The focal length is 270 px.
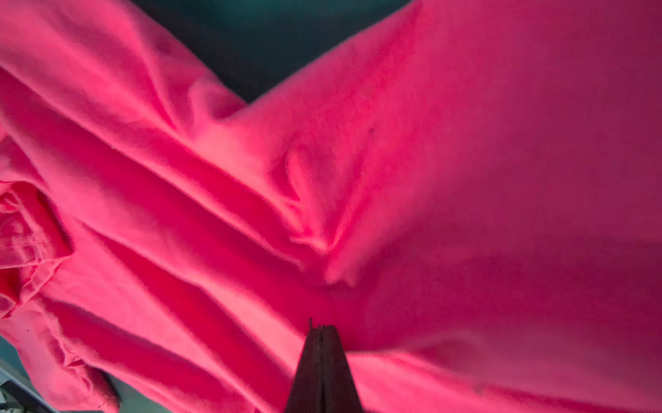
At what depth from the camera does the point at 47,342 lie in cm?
22.5

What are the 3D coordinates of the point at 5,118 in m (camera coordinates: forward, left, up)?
(0.116, 0.154, 0.039)

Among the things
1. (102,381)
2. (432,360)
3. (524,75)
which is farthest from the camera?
(102,381)

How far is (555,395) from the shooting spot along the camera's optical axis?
99 mm

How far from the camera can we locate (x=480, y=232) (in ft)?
0.303

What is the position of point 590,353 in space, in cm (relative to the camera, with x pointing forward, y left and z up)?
(8.9, -7.9, -4.2)

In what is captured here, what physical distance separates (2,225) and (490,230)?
28.0 centimetres

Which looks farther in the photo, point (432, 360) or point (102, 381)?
point (102, 381)

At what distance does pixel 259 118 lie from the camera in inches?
3.47

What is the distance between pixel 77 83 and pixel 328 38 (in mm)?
106

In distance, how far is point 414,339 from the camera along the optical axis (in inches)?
3.93

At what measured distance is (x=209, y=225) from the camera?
115 millimetres

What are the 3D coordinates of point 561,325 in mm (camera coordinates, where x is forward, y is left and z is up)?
(90, -72, -35)

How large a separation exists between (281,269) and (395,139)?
0.221ft

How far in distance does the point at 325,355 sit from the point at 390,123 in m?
0.069

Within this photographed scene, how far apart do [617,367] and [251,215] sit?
127 mm

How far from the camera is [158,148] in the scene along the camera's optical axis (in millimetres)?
104

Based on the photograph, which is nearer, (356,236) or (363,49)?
(363,49)

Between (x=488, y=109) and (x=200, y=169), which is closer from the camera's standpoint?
(x=488, y=109)

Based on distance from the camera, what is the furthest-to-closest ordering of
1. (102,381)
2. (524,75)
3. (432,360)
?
(102,381)
(432,360)
(524,75)

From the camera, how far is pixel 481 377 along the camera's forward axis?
0.100 meters

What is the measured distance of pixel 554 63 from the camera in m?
0.073
